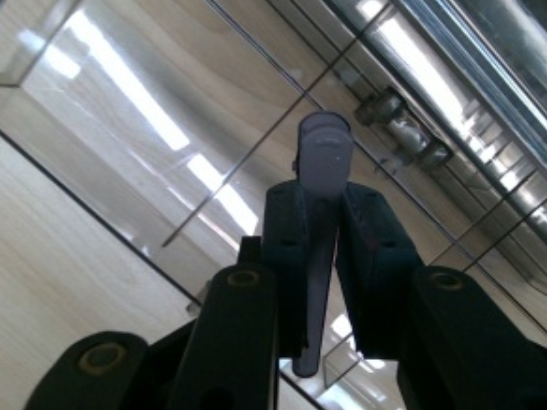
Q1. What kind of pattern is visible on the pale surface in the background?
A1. The pale surface has a light wood-grain pattern.

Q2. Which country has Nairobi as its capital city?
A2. Nairobi is the capital city of Kenya.

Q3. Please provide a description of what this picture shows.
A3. A black gripper holds a long, dark grey object with a rounded end above a pale surface, with thin metal wires and shiny, reflective items nearby.

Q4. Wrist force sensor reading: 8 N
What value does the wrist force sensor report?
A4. The wrist force sensor reports 8 N.

Q5. What's the distance to the thin grey stick at (x=321, y=178) from the camera position (centimeters)? Return JSON.
A5. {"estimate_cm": 9.3}

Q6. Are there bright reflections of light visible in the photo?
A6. Yes, bright reflections are visible on the shiny surfaces.

